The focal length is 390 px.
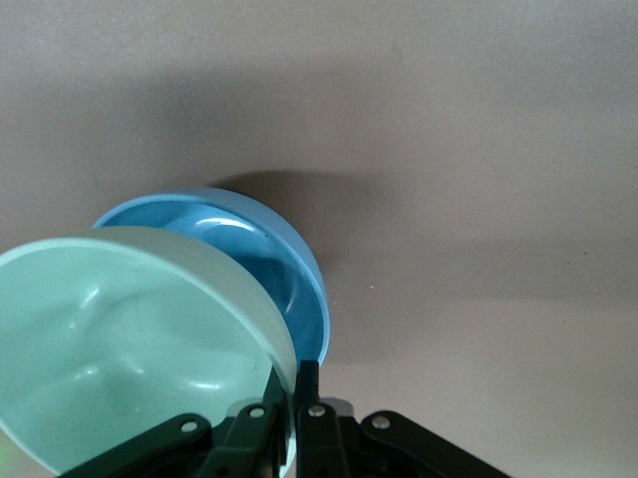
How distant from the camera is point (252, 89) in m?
0.191

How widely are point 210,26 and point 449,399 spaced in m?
0.271

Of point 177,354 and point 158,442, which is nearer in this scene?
point 158,442

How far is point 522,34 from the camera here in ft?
0.540

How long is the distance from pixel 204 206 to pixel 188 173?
21mm

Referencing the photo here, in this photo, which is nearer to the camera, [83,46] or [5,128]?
[83,46]

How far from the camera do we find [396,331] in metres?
0.249

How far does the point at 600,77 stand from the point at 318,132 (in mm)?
129

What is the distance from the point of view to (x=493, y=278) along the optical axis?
22.1cm

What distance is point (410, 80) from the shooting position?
17.9cm

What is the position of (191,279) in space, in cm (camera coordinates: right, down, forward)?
(-4.2, 1.3, 12.5)

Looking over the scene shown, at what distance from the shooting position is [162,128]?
20.7 centimetres

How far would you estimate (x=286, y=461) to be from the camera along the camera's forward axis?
0.435 ft

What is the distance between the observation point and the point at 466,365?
0.833ft

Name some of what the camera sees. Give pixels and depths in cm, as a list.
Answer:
- blue bowl (269,259): 22.6 cm
- green bowl (131,340): 18.8 cm

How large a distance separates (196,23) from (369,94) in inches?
3.47

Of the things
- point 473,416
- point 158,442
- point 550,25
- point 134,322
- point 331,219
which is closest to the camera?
point 158,442

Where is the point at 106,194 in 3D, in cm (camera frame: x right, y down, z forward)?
(-13.0, -2.8, 23.1)
